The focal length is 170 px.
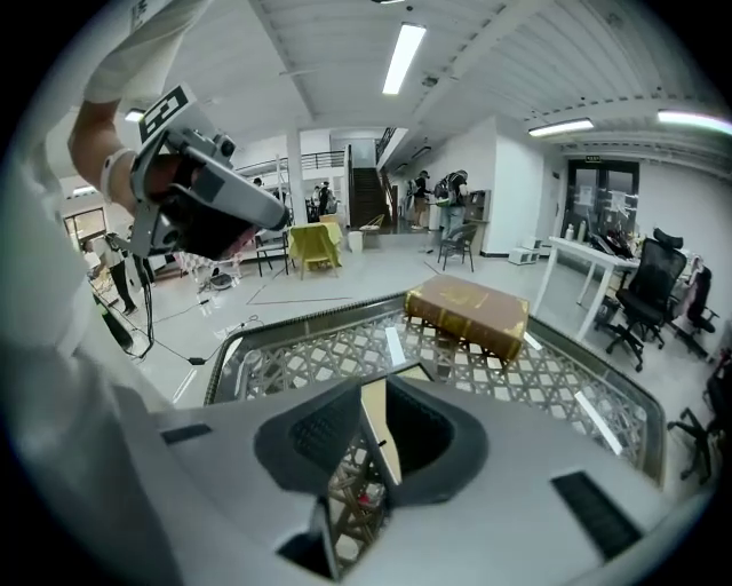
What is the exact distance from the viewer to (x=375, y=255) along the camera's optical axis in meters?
3.135

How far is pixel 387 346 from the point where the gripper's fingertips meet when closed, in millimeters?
189

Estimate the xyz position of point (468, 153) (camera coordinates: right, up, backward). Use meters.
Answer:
(1.985, 2.840, -2.763)

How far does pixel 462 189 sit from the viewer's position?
7.490ft

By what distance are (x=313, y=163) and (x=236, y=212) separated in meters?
8.784

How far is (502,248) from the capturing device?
2.919 metres

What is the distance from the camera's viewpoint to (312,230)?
191.1cm

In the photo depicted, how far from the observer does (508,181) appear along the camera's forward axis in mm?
2349

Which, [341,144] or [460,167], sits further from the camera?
[341,144]

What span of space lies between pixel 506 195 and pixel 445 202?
4.582ft

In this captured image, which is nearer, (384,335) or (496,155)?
(384,335)

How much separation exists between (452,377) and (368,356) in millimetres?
132

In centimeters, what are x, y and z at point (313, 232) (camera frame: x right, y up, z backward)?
(-70.9, 68.0, -193.8)

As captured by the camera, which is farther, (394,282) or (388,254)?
(388,254)

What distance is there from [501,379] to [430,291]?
0.201 metres

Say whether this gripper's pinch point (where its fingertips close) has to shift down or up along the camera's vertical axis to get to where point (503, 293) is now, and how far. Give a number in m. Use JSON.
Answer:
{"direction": "up", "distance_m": 0.045}

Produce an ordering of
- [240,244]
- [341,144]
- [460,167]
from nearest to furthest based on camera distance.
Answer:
[240,244] < [460,167] < [341,144]

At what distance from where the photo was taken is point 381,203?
579.8 centimetres

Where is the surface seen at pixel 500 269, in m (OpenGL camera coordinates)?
(2.045, 0.325, -2.393)

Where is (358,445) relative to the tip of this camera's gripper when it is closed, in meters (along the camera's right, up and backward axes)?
(-0.009, -0.111, -0.037)

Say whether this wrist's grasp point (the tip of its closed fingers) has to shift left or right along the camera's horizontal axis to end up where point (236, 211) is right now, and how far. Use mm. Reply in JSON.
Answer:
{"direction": "left", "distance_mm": 90}

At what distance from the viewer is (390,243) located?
367.0cm

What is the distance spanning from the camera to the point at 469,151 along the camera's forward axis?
2.708 meters

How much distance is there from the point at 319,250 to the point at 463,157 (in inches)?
142.78

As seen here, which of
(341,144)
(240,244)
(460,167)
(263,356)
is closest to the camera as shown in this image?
(240,244)

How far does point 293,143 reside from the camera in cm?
251.2

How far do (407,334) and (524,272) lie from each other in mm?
3117
